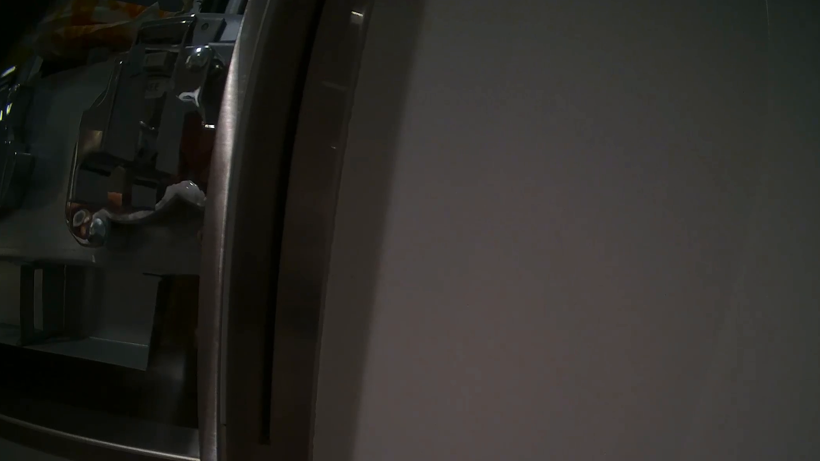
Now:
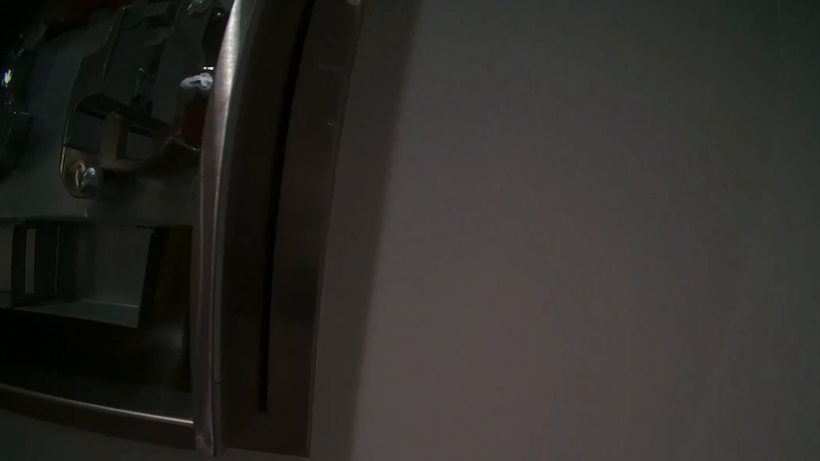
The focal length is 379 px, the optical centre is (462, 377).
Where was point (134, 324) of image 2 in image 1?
[144, 367]
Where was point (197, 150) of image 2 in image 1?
[201, 204]
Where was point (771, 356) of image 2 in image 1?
[756, 385]
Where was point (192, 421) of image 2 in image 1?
[199, 459]
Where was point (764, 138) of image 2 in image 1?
[751, 173]
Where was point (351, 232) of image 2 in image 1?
[349, 273]
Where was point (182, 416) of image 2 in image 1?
[189, 453]
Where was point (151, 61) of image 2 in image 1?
[152, 112]
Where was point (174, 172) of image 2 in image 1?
[179, 223]
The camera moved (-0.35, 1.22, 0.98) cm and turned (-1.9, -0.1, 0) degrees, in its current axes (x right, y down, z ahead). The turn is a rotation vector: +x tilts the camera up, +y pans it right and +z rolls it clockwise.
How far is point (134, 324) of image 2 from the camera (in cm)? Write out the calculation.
In image 1: (144, 367)
Lens distortion: too large to triangulate
Estimated depth ≈ 14.1 cm
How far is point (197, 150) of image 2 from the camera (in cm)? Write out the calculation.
In image 1: (201, 204)
Lens distortion: too large to triangulate
Estimated depth ≈ 12.5 cm
